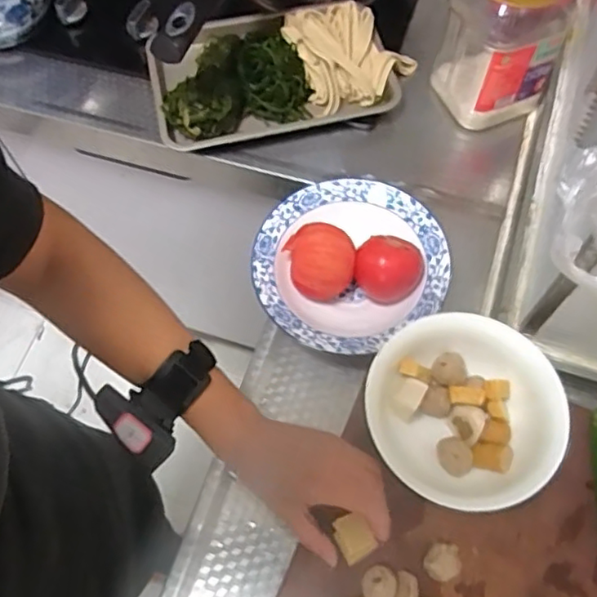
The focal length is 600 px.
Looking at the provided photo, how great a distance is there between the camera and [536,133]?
0.633 meters

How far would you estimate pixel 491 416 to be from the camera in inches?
18.91

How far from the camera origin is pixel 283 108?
0.662 metres

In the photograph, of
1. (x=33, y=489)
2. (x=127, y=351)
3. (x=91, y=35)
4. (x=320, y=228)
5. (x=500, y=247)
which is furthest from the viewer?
(x=91, y=35)

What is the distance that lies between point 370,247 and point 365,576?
269 millimetres

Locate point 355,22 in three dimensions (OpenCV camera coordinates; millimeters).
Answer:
(65, -312, 680)

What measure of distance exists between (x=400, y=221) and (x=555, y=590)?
33.3cm

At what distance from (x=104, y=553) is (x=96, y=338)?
14.8 cm

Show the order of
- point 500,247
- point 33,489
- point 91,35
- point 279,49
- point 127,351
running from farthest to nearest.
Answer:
point 91,35
point 279,49
point 500,247
point 127,351
point 33,489

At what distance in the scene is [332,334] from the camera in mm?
539

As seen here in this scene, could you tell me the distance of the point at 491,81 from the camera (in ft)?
2.014

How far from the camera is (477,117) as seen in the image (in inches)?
26.02

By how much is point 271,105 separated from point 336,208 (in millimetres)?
155

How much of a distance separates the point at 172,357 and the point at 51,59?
1.637ft

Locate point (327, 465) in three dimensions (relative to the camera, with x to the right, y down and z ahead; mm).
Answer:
(21, 118, 426)

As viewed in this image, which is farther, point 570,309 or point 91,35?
point 91,35

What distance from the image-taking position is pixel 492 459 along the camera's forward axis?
468mm

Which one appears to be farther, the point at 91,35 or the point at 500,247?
the point at 91,35

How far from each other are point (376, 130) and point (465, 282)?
204mm

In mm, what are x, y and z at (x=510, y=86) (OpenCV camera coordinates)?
(223, -223, 637)

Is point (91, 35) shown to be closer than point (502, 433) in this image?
No

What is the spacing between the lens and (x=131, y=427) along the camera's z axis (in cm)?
44.3

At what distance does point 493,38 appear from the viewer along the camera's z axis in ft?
1.920
